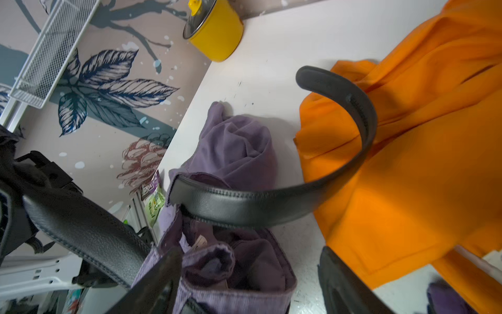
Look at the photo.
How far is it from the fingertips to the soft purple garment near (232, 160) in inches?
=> 9.7 inches
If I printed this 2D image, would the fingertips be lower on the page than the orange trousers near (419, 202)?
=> Yes
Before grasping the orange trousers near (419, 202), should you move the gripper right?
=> Yes
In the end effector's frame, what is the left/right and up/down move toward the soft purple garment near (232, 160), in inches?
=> Left 1.4 inches; down 2.8 inches
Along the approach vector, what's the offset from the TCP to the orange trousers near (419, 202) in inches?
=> 2.5 inches
